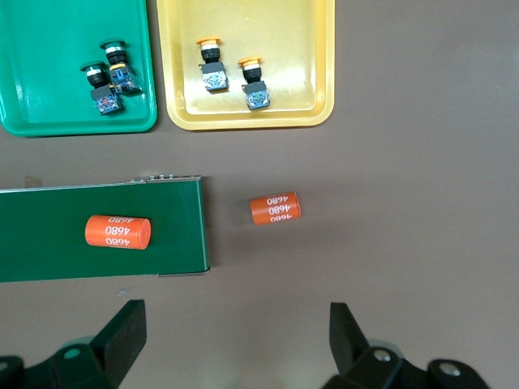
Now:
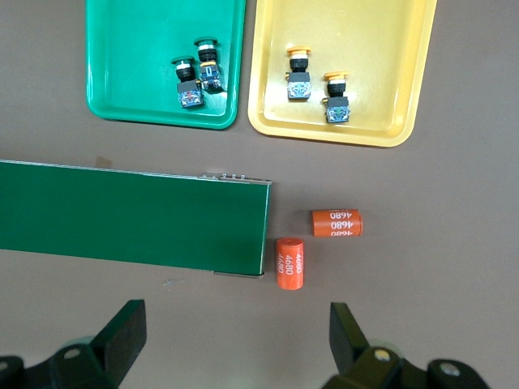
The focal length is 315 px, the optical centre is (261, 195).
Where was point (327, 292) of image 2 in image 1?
[280, 278]
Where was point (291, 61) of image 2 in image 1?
[202, 52]
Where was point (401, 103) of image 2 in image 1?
[320, 80]
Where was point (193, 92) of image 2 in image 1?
[108, 98]
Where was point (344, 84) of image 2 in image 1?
[259, 69]
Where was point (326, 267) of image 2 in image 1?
[275, 252]
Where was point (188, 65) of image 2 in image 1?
[98, 70]
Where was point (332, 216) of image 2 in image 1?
[269, 202]
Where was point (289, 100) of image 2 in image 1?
[209, 92]
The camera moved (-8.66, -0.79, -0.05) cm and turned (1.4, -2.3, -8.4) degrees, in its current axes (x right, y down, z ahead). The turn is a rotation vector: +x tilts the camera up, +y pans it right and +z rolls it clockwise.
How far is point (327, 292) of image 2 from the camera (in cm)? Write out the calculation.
Match in image 1: (280, 278)
Lens distortion: small
Corrected for the turn = (280, 278) rotated by (-1.4, 2.3, 8.4) degrees = (280, 289)
Disparity in x = 280 − 327 = -47 px
Pixels from centre = 280 − 261 = 19 px
Depth = (focal length × move right − pixels from centre × move ahead) / disparity = (315 × (-8.66) − 19 × (-0.05)) / (-47) = (-2727.9 − (-0.95)) / (-47) = -2726.95 / (-47) = 58.0 cm
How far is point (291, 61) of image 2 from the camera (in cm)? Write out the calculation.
Match in image 1: (202, 52)
Lens distortion: small
Corrected for the turn = (202, 52) rotated by (-1.4, 2.3, 8.4) degrees = (236, 56)
Disparity in x = 236 − 291 = -55 px
Pixels from centre = 236 − 261 = -25 px
Depth = (focal length × move right − pixels from centre × move ahead) / disparity = (315 × (-8.66) − (-25) × (-0.05)) / (-55) = (-2727.9 − 1.25) / (-55) = -2729.15 / (-55) = 49.6 cm
